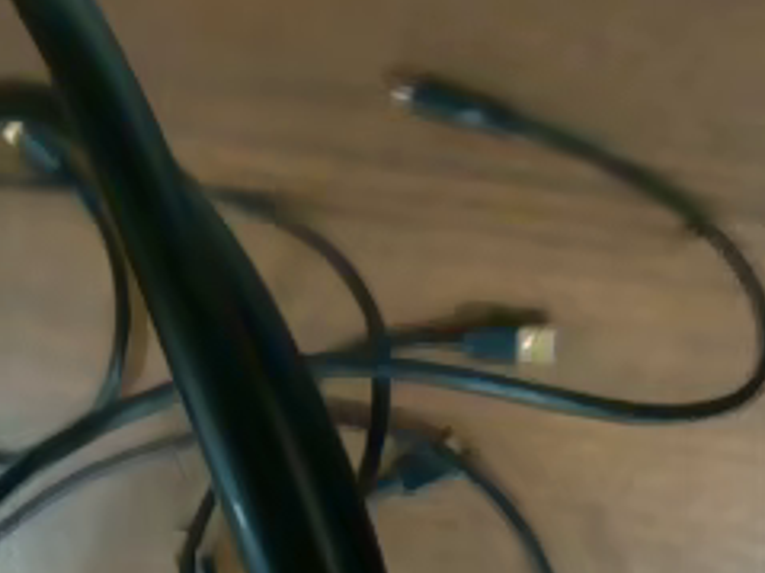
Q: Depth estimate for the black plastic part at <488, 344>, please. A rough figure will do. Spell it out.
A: three hundred seventy-nine millimetres
